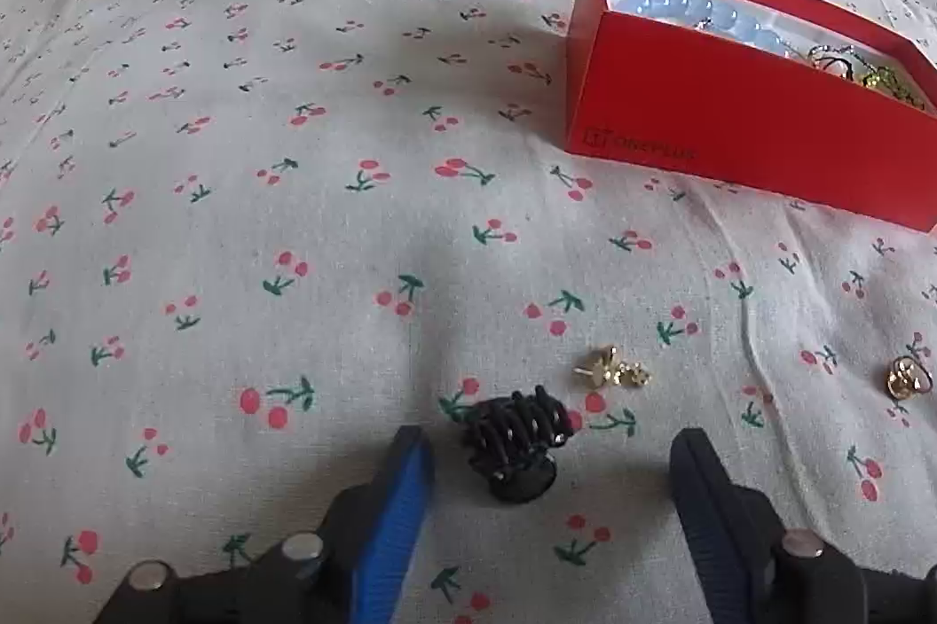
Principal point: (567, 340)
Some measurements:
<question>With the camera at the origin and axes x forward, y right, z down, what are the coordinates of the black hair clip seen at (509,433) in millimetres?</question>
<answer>(111, -8, 26)</answer>
